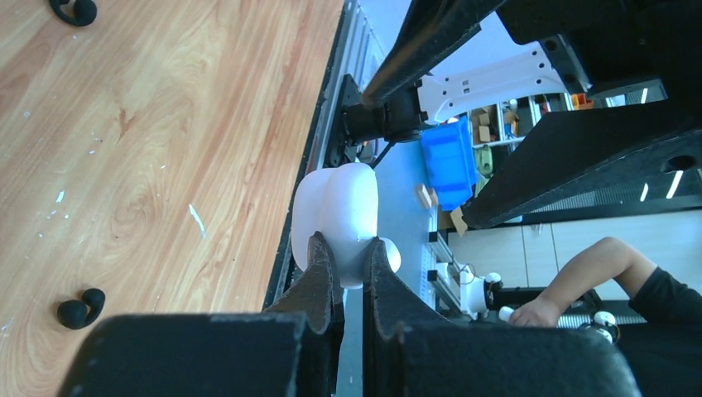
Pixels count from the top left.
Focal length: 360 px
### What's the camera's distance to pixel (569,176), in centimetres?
Pixel (569,176) sits 14.4 cm from the camera.

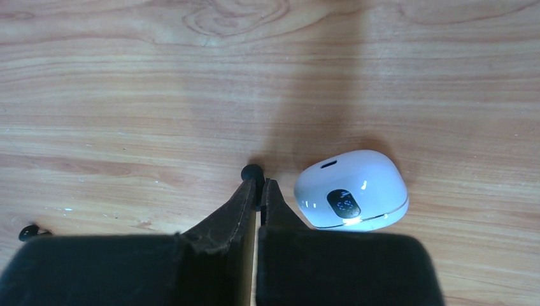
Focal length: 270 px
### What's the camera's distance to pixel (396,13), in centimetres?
Pixel (396,13) sits 10.0 cm from the camera.

